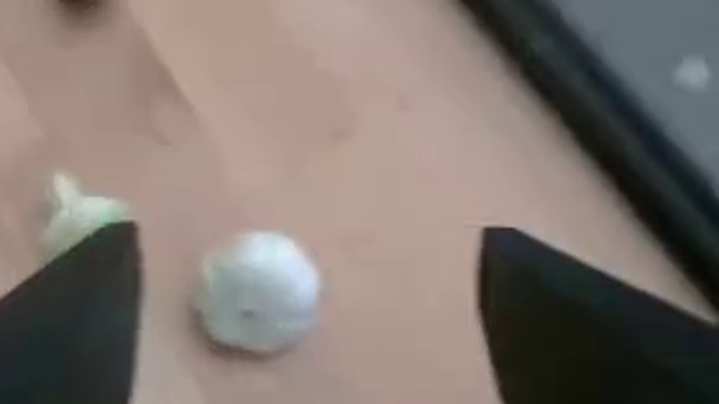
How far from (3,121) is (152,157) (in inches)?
1.98

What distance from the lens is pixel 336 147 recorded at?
28.5 cm

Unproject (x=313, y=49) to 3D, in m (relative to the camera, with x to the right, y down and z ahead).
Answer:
(-0.017, -0.055, 0.297)

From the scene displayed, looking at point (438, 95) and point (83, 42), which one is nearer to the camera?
point (83, 42)

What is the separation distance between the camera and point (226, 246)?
262 mm

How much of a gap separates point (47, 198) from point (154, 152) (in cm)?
3.8

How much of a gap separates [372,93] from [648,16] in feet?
4.183

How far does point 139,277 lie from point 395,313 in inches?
6.78

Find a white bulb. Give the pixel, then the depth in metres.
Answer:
(254, 290), 0.230 metres

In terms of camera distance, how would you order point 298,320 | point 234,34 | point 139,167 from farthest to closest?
point 234,34 > point 139,167 > point 298,320

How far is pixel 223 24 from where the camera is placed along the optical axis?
0.959 feet

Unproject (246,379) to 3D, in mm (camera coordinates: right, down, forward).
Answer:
(-34, 52, 249)

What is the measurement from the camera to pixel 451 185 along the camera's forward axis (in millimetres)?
290

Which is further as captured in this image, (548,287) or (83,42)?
(83,42)

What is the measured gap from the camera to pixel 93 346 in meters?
0.080

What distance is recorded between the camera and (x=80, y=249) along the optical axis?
0.093 m

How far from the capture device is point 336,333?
261 mm

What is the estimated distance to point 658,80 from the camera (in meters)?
1.392
